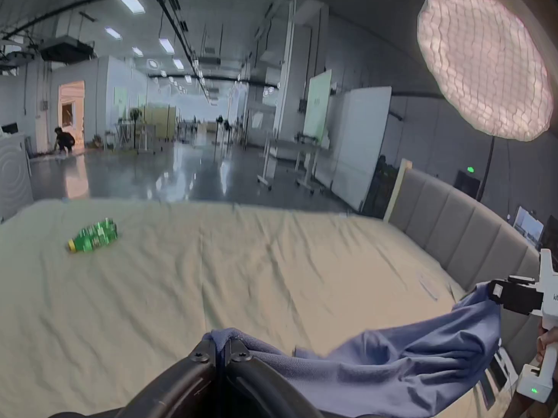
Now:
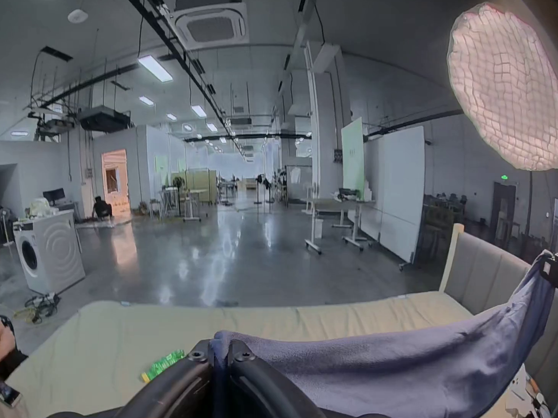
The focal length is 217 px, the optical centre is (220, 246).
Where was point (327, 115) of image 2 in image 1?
[299, 67]
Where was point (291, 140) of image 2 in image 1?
[259, 88]
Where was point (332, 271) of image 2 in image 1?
[279, 205]
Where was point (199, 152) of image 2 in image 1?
[162, 90]
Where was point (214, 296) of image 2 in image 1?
hidden
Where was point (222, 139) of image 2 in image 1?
[188, 77]
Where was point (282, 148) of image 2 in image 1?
[249, 94]
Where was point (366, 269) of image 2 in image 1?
[314, 209]
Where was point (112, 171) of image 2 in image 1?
[69, 105]
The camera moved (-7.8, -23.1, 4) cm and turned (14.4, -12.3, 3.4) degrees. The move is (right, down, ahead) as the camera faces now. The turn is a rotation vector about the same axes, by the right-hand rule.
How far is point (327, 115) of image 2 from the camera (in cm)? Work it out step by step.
In image 1: (299, 67)
Lens distortion: too large to triangulate
Depth: about 461.2 cm
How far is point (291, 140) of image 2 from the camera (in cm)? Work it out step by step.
In image 1: (259, 88)
Lens distortion: too large to triangulate
Depth: about 622.7 cm
